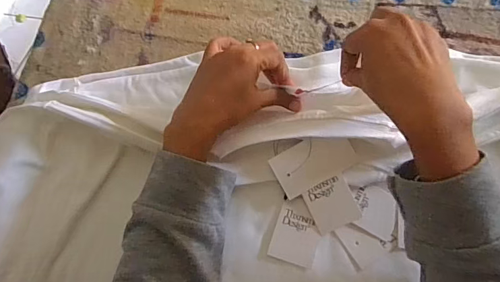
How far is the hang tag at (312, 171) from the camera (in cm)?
40.9
